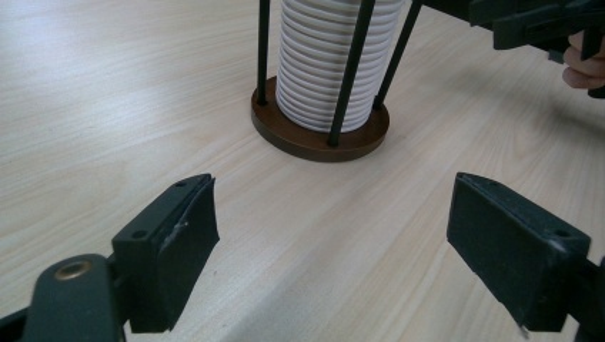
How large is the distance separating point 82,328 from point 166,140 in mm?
172

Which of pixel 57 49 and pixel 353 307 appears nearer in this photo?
pixel 353 307

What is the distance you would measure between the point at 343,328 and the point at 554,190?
0.662ft

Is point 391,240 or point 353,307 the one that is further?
point 391,240

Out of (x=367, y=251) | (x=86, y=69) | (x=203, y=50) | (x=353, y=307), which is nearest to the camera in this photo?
(x=353, y=307)

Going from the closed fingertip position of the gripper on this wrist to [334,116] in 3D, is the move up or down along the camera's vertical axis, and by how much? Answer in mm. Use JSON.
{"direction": "up", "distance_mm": 42}

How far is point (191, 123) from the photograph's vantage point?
220 mm

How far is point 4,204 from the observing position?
0.507 feet

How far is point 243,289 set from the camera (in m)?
0.14

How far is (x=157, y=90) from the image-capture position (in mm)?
240

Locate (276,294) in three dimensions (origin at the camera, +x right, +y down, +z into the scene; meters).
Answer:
(-0.012, 0.057, 0.144)

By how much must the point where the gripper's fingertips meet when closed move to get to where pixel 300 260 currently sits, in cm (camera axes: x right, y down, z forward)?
(-1.1, 3.8, 4.4)

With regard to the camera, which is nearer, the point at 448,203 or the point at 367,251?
the point at 367,251

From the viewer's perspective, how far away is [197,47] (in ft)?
0.99

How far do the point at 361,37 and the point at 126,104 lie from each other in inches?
6.77

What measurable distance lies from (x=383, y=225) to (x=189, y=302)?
0.362 ft

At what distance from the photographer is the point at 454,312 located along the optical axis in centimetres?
15.0

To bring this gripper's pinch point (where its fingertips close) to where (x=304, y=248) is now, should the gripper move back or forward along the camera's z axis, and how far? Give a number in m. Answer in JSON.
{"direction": "forward", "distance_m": 0.049}

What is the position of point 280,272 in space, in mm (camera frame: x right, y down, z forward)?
(-11, 50, 151)

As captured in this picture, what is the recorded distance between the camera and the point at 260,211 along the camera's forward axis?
175 mm

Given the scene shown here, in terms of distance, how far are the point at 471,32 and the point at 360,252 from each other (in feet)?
1.52

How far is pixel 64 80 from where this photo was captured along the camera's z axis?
232mm

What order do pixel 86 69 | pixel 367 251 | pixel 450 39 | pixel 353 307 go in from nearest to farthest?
pixel 353 307 < pixel 367 251 < pixel 86 69 < pixel 450 39

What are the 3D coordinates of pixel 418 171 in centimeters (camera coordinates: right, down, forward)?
(8.3, 0.0, 22.0)

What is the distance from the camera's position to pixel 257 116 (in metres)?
0.22

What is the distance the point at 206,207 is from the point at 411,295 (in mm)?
116

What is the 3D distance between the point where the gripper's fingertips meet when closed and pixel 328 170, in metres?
0.09
